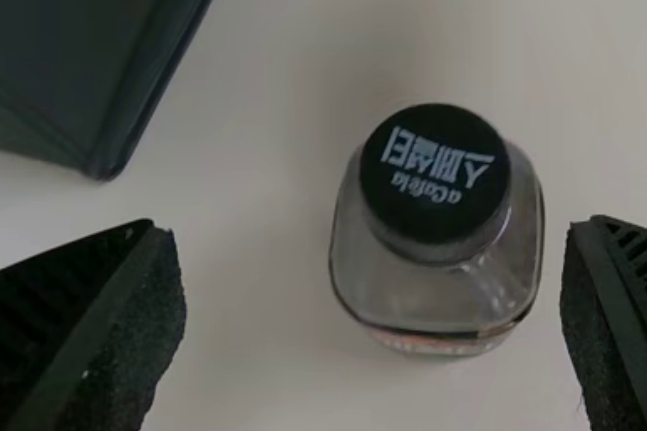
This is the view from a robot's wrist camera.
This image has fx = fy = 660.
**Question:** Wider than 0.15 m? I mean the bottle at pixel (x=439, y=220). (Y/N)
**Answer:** N.

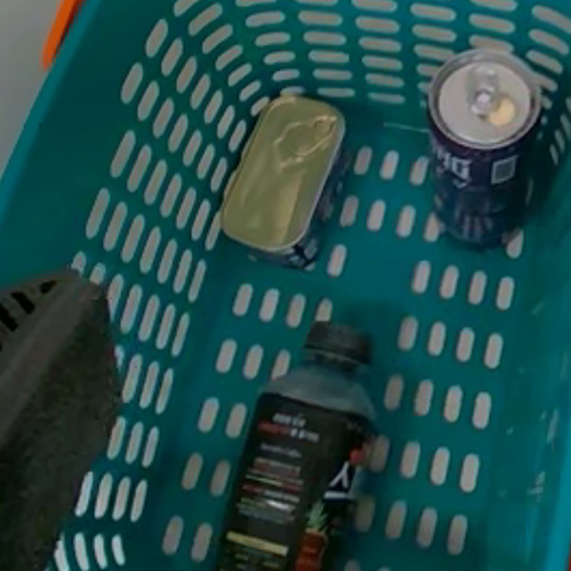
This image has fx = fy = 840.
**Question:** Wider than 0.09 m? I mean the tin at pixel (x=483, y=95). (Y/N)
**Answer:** N.

